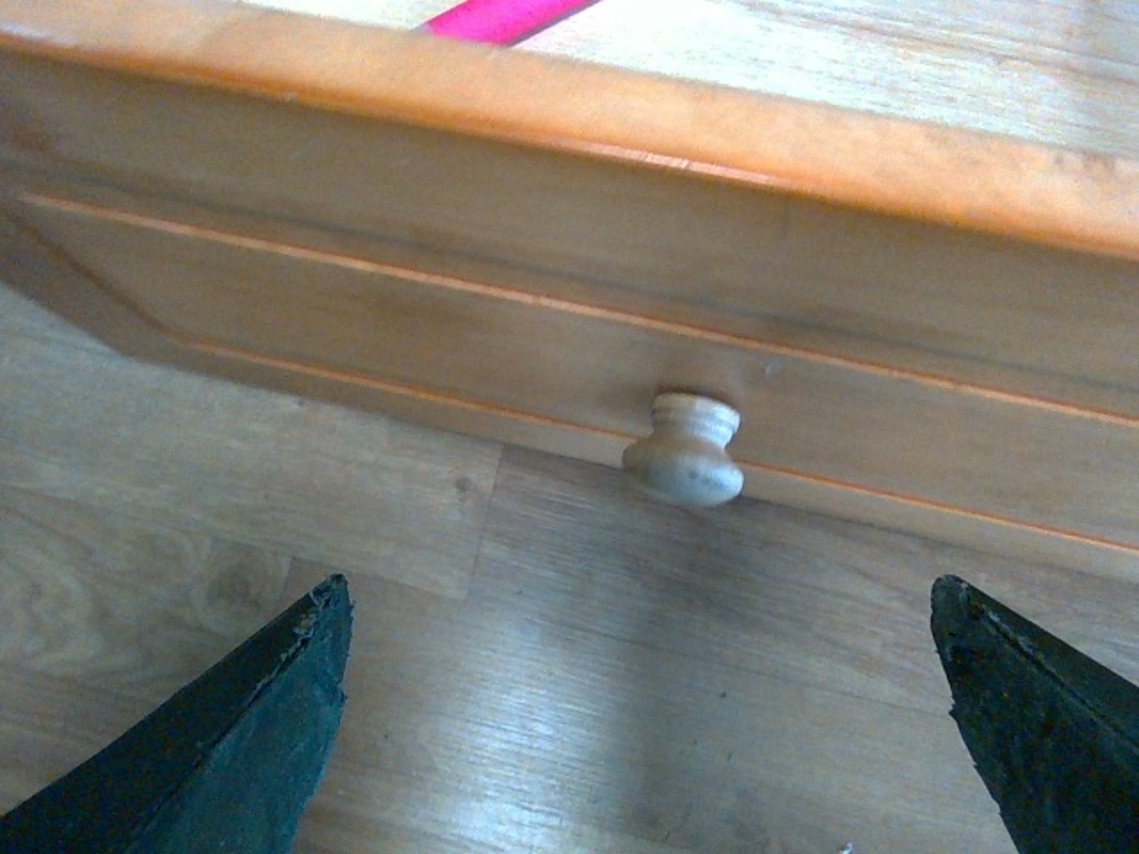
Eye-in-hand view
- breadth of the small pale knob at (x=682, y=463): 2 cm
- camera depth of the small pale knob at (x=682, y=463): 14 cm
